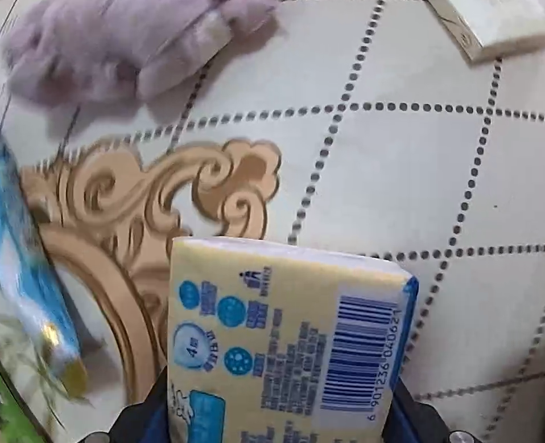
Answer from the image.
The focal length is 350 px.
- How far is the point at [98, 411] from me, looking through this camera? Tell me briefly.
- In this image, the depth of the point at [98, 411] is roughly 12.6 centimetres.
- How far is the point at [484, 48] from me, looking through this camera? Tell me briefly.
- In this image, the depth of the point at [484, 48] is roughly 10.8 centimetres.
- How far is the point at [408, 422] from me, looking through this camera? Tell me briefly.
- In this image, the depth of the point at [408, 422] is roughly 7.7 centimetres.
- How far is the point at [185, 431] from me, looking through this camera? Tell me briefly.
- In this image, the depth of the point at [185, 431] is roughly 7.9 centimetres.
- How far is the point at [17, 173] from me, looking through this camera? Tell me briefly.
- In this image, the depth of the point at [17, 173] is roughly 13.7 centimetres.
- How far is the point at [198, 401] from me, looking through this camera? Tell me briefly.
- In this image, the depth of the point at [198, 401] is roughly 7.7 centimetres.
